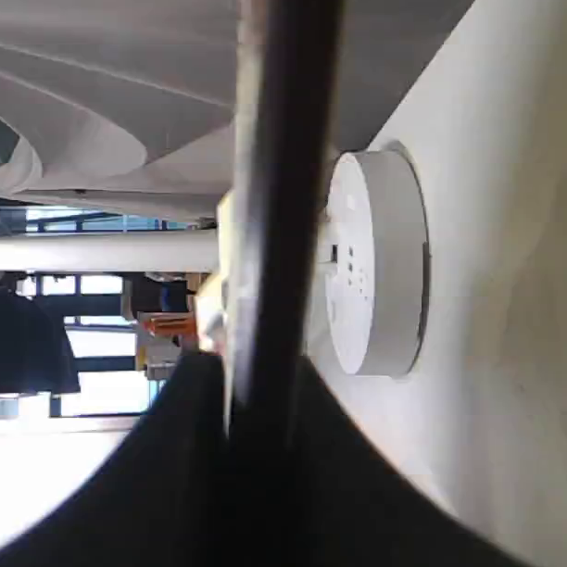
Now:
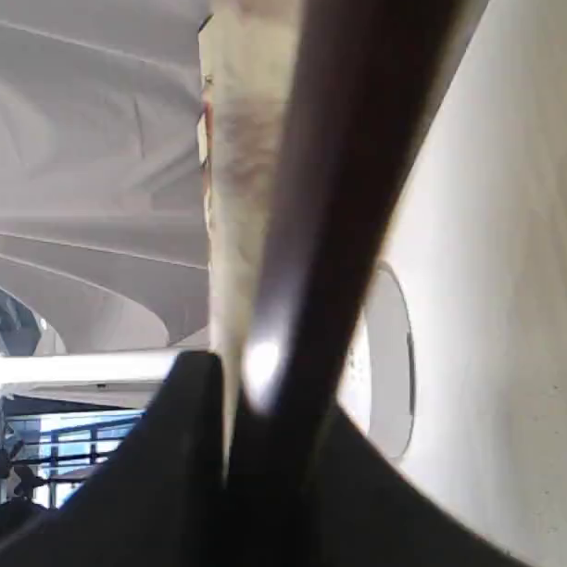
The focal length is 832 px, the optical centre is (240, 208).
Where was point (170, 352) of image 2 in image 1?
[130, 238]
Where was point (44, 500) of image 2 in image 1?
[28, 293]
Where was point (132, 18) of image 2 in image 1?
out of view
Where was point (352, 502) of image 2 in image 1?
on the gripper
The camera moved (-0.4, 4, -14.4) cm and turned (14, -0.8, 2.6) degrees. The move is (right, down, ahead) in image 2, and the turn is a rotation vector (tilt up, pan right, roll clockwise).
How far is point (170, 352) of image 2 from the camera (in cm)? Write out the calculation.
In image 1: (130, 238)
Lens distortion: small
Without the rotation = (130, 238) rotated by (-14, 0.8, -2.6) degrees = (144, 452)
Disparity in y = 452 − 352 = 100 px
Pixels from centre = 452 − 208 = 244 px
Depth = (focal length × move down − pixels from centre × move ahead) / disparity = (832 × 4 − 244 × (-14.4)) / 100 = (3328 − (-3513.6)) / 100 = 6841.6 / 100 = 68.4 cm
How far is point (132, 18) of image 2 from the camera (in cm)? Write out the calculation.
In image 1: out of view, so can't triangulate
Depth by eye ≈ 149.3 cm
